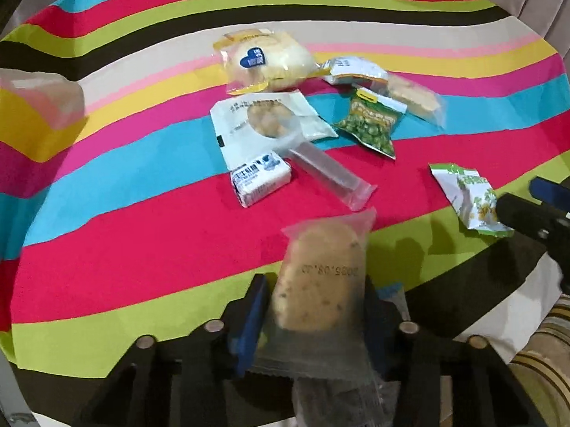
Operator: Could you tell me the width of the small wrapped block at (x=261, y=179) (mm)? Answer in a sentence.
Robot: A grasp on the small wrapped block at (x=261, y=179) requires a jaw opening of about 24 mm.
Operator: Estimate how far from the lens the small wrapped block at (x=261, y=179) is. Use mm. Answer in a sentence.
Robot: The camera sees the small wrapped block at (x=261, y=179) at a depth of 139 mm.
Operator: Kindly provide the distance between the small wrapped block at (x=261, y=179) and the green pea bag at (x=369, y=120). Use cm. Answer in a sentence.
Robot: The actual distance between the small wrapped block at (x=261, y=179) and the green pea bag at (x=369, y=120) is close to 9.4 cm.
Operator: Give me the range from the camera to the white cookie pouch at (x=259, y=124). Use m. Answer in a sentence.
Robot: The depth of the white cookie pouch at (x=259, y=124) is 0.154 m.
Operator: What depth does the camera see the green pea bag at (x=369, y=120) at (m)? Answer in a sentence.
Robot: Along the camera's viewing axis, the green pea bag at (x=369, y=120) is 0.167 m out.
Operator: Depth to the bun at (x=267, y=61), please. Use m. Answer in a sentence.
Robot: Looking through the camera, the bun at (x=267, y=61) is about 0.161 m away.
